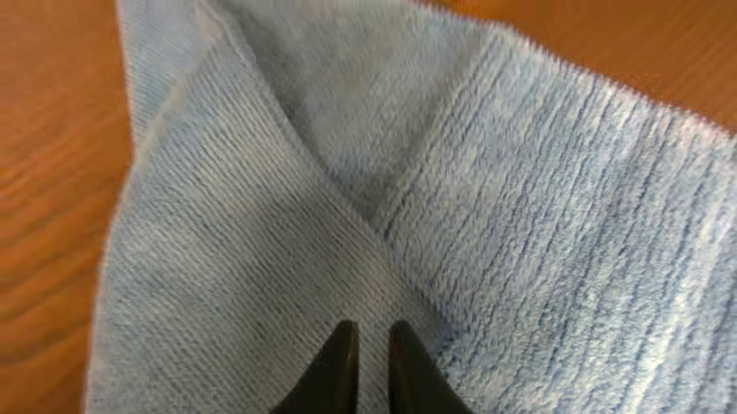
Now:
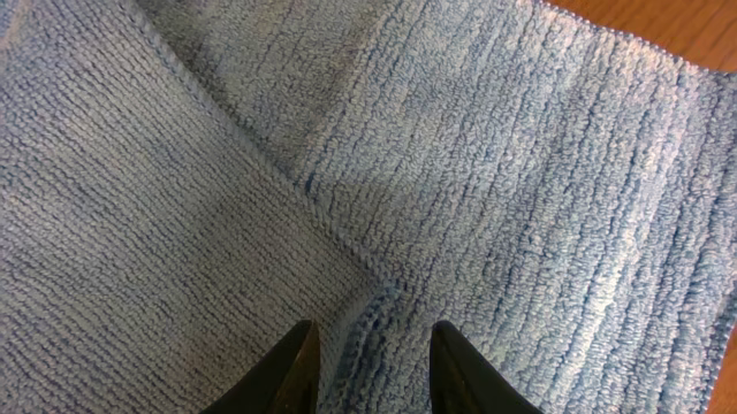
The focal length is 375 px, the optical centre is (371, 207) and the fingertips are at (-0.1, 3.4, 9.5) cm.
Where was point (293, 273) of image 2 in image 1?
[370, 309]
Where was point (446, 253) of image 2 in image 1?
[506, 301]
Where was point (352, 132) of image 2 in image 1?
[428, 188]
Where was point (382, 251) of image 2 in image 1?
[448, 295]
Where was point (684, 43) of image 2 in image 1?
out of view
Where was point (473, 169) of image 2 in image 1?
[534, 227]
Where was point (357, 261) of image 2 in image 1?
[427, 303]
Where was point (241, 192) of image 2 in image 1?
[330, 235]
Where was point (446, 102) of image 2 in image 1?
[510, 165]
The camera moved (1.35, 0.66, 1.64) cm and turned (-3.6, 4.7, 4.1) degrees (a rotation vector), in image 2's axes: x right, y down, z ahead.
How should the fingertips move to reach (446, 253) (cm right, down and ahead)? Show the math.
In image 1: (506, 301)
Lens distortion: small
Corrected for the turn = (506, 301) rotated by (3.6, -4.7, -4.1) degrees = (476, 266)
Shift in x = 476 - 446 = 30 px
Pixels from centre = 476 - 371 = 105 px
Depth = (focal length · move right - pixels from centre · move ahead) / shift = (375 · 1.35 - 105 · 1.64) / 30 = (506.25 - 172.2) / 30 = 334.05 / 30 = 11.1 cm
Right of the camera = (x - centre x) · depth / focal length = (446 - 371) · 11.1 / 375 = 2.2 cm
Down from the camera = (y - centre y) · depth / focal length = (253 - 207) · 11.1 / 375 = 1.4 cm
Offset = (right, down, depth) - fingertips = (2.2, 1.4, 11.1) - (-0.1, 3.4, 9.5) = (2.3, -2.0, 1.6) cm
Between the fingers? no
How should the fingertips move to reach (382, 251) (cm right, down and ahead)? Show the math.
In image 1: (448, 295)
Lens distortion: small
Corrected for the turn = (448, 295) rotated by (3.6, -4.7, -4.1) degrees = (421, 265)
Shift in x = 421 - 382 = 39 px
Pixels from centre = 421 - 371 = 50 px
Depth = (focal length · move right - pixels from centre · move ahead) / shift = (375 · 1.35 - 50 · 1.64) / 39 = (506.25 - 82) / 39 = 424.25 / 39 = 10.9 cm
Right of the camera = (x - centre x) · depth / focal length = (382 - 371) · 10.9 / 375 = 0.3 cm
Down from the camera = (y - centre y) · depth / focal length = (251 - 207) · 10.9 / 375 = 1.3 cm
Offset = (right, down, depth) - fingertips = (0.3, 1.3, 10.9) - (-0.1, 3.4, 9.5) = (0.4, -2.1, 1.4) cm
Between the fingers? no
